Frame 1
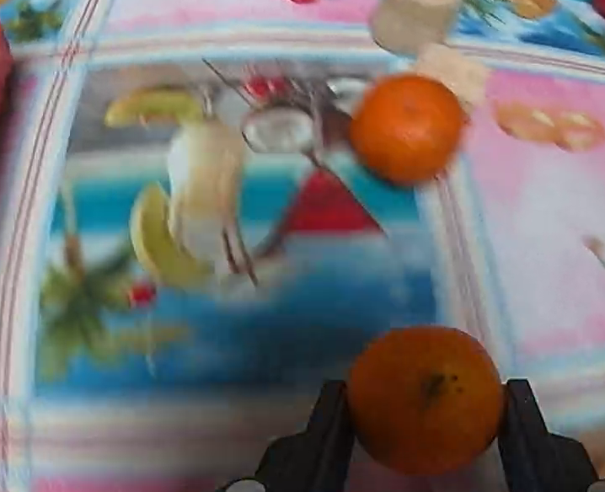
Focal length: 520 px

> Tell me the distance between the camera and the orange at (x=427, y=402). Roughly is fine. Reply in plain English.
It's about 10 cm away.
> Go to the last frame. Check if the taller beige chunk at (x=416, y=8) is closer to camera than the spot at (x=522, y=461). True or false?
false
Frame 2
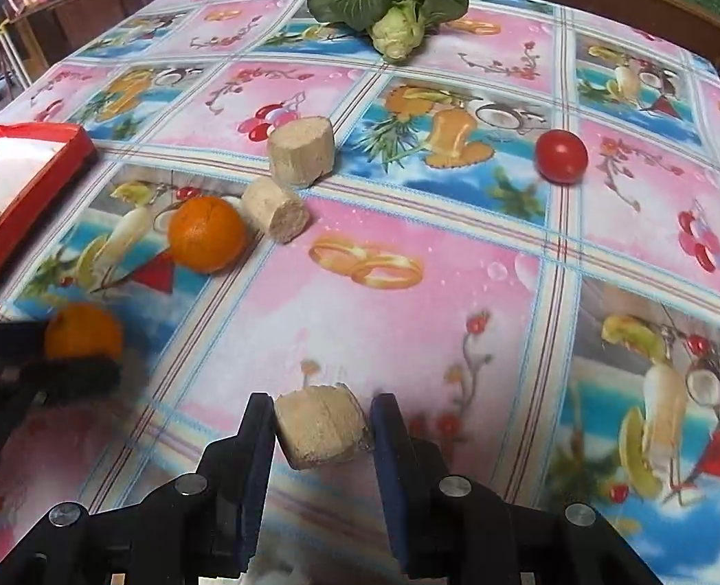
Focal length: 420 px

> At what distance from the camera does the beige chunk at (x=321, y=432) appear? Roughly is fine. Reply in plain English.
Approximately 10 cm.
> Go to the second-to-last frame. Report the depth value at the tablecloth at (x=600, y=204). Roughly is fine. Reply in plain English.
Depth: 17 cm.
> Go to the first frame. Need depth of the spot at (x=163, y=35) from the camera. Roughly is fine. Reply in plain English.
It's about 20 cm away.
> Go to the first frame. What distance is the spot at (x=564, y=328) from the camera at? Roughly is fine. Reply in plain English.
15 cm or so.
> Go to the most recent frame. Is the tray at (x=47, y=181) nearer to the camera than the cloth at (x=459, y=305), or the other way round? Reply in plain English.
The cloth is nearer the lens.
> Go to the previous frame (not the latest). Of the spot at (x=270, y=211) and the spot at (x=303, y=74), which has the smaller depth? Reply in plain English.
the spot at (x=270, y=211)
